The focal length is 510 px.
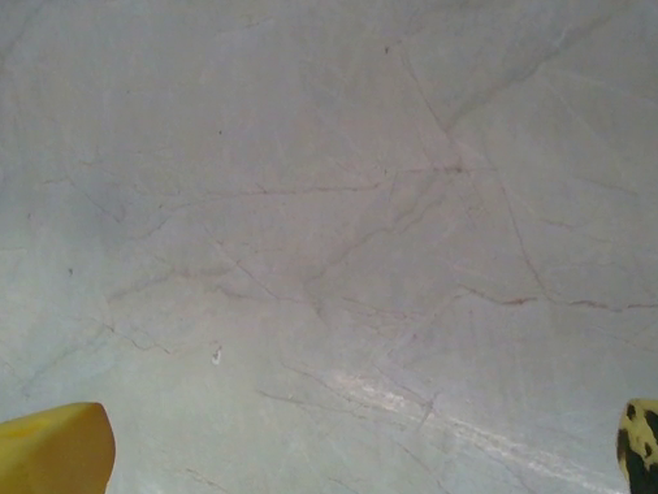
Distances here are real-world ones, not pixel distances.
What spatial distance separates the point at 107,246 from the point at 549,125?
0.26 metres

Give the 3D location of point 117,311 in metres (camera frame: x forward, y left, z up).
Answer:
(0.317, 0.128, -0.039)

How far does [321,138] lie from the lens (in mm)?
226

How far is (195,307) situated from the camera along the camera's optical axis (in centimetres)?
27.8

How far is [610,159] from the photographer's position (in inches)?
6.45

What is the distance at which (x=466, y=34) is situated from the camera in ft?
0.61

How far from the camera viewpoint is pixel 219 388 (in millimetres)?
272

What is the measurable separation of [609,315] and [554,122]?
0.07m

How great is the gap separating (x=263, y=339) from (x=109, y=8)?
215 millimetres

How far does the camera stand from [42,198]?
0.35m

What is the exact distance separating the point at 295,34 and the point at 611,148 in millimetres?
143

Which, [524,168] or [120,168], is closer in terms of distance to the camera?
[524,168]

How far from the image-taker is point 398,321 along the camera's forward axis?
0.21m

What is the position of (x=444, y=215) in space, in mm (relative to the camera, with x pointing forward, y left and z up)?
(197, -45, 12)

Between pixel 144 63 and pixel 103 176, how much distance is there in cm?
7.4

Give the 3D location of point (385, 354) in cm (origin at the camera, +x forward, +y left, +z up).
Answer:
(21.6, -2.4, -4.5)

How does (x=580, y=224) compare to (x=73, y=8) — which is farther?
(x=73, y=8)

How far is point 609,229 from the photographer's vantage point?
0.543 feet

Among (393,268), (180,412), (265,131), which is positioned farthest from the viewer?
(180,412)

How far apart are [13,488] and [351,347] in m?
0.16

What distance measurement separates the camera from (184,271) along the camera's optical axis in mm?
281

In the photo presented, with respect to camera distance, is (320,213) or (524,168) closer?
(524,168)

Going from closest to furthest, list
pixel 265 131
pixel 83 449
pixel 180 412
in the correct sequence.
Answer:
pixel 83 449 → pixel 265 131 → pixel 180 412
